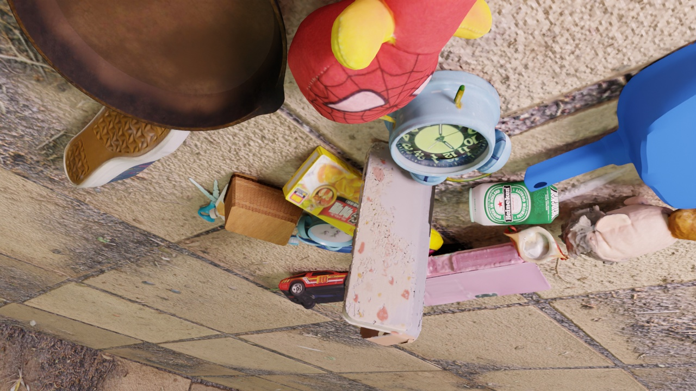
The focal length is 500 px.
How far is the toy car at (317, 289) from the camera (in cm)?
97.6
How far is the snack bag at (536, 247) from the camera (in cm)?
65.6
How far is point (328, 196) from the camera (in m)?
0.639
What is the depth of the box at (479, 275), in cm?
78.9
